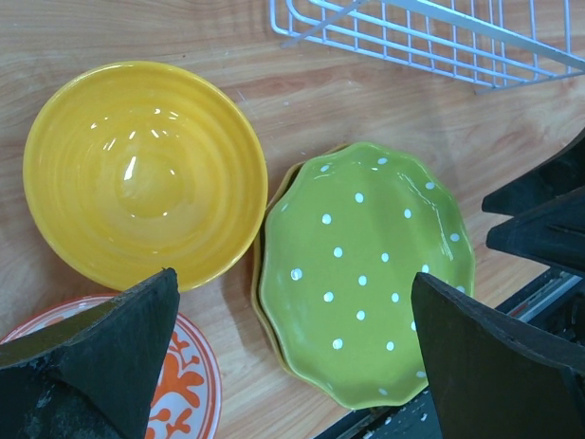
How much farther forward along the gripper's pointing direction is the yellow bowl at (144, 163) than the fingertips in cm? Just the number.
10.4

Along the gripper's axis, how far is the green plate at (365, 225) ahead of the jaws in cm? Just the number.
12.3

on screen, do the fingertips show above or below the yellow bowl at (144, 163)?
below

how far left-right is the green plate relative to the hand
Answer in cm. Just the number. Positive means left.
-5.3

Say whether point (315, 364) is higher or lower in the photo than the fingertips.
lower

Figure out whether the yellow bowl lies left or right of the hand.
left

